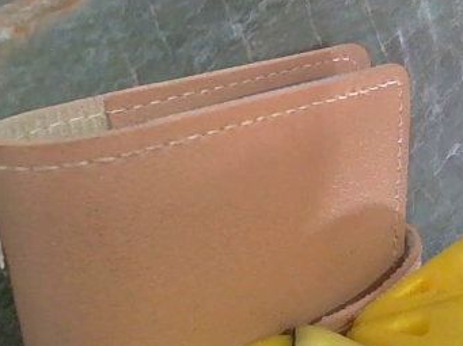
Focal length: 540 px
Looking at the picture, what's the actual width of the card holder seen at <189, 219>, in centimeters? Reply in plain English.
The card holder seen at <189, 219> is approximately 4.3cm in width.
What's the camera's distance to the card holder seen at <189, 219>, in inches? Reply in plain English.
From the viewpoint of this photo, the card holder seen at <189, 219> is 2.8in away.
